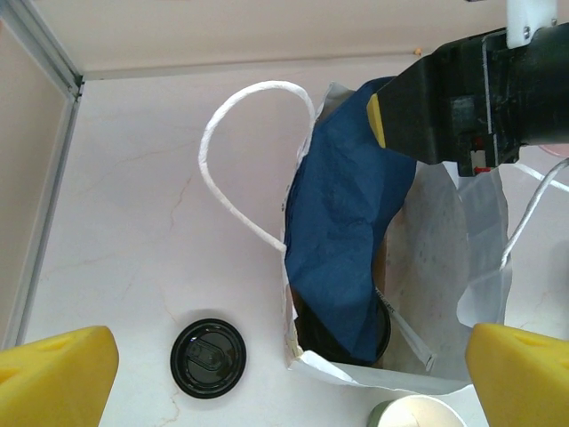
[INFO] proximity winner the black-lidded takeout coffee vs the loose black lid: The black-lidded takeout coffee.
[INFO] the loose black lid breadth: 0.09 m.
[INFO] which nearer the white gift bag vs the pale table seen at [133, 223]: The white gift bag.
